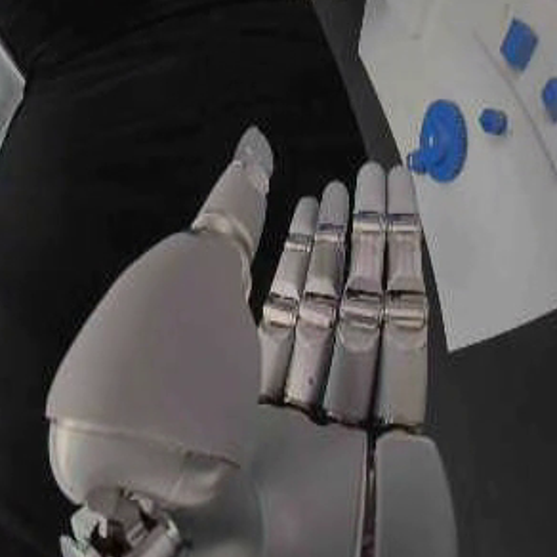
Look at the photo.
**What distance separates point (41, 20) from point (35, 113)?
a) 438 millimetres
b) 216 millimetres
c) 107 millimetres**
a

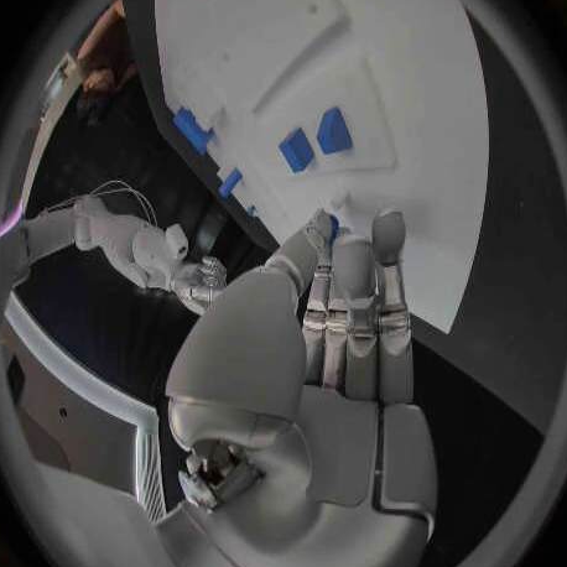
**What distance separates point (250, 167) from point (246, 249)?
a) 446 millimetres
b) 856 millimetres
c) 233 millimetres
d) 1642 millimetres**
b

